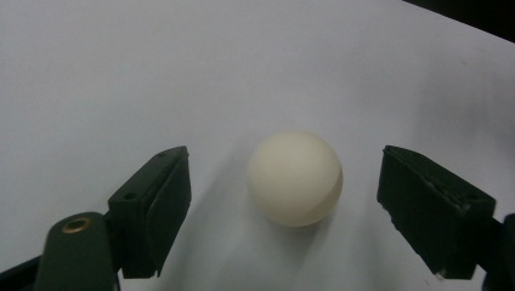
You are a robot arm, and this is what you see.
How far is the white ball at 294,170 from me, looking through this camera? 0.096 m.
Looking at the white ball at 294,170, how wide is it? 0.038 m.
